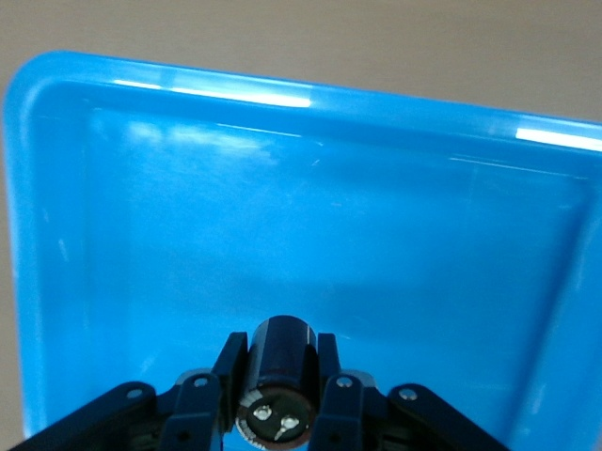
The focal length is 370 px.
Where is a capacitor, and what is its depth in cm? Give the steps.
Position in the image: (280, 387)
Endpoints: (246, 376), (318, 390)
Span in pixels = √((318 − 246)² + (390 − 376)²) = 73 px
Physical span ≈ 2.5 cm
Depth = focal length × physical span ÷ span in pixels = 370 × 2.5 ÷ 73 = 12.7 cm
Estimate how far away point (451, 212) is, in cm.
20.2
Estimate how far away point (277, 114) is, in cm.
17.8
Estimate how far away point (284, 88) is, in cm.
16.5
